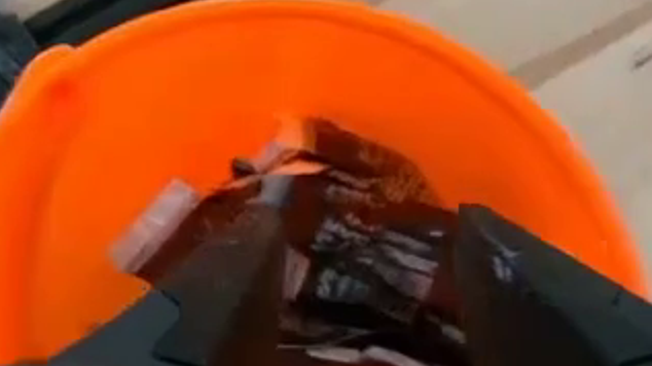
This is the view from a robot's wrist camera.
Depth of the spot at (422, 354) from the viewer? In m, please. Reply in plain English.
The camera sees the spot at (422, 354) at a depth of 0.168 m.
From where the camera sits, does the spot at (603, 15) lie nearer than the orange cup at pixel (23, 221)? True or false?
false
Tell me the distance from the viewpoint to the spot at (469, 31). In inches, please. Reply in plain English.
The spot at (469, 31) lies at roughly 9.9 in from the camera.
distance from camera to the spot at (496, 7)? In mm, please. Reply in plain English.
From the viewpoint of this photo, the spot at (496, 7) is 252 mm away.
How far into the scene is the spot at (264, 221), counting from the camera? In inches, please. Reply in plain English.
In this image, the depth of the spot at (264, 221) is roughly 3.8 in.
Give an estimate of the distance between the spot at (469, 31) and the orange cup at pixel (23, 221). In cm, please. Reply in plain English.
The spot at (469, 31) and the orange cup at pixel (23, 221) are 17.2 cm apart.
